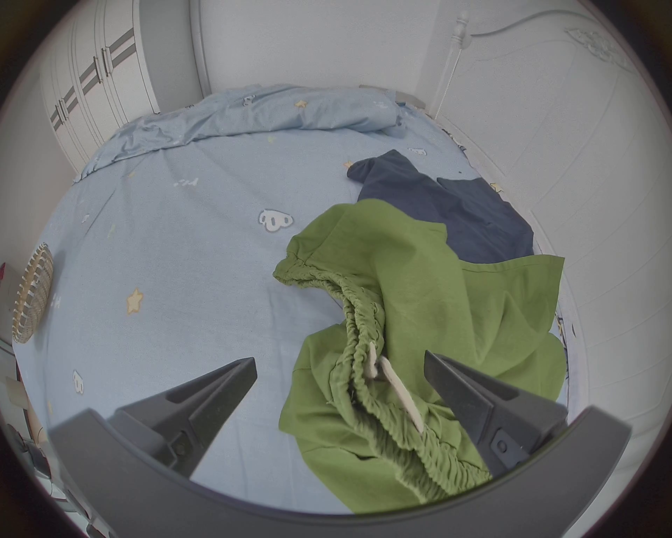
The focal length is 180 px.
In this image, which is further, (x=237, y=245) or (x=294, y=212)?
(x=294, y=212)

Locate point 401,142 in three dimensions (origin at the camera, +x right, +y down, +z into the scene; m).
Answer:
(0.179, -0.338, 0.406)

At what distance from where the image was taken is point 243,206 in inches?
9.82

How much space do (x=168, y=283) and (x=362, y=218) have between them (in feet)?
0.812

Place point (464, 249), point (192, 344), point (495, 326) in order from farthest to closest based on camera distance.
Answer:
1. point (464, 249)
2. point (495, 326)
3. point (192, 344)

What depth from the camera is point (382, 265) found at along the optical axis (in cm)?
15.4

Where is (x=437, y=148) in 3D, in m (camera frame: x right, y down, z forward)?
(0.299, -0.354, 0.424)

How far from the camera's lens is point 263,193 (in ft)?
0.871

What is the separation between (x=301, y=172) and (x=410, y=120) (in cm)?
56.7

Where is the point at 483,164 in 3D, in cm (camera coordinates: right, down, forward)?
(46.4, -32.8, 41.4)

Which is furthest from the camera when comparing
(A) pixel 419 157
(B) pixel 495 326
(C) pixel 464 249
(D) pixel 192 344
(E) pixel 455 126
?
(E) pixel 455 126

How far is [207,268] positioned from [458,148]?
2.389 ft

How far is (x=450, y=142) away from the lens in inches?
18.27

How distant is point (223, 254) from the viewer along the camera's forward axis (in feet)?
0.685

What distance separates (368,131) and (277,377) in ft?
1.852

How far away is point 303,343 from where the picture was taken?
0.150 meters

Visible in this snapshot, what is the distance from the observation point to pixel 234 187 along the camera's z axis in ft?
0.885

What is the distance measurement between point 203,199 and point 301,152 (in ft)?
0.700

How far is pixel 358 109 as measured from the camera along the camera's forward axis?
0.385m

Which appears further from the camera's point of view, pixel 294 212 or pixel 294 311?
pixel 294 212

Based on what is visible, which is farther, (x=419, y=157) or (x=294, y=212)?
(x=419, y=157)

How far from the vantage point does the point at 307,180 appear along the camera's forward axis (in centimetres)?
28.8

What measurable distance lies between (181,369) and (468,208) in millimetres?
484
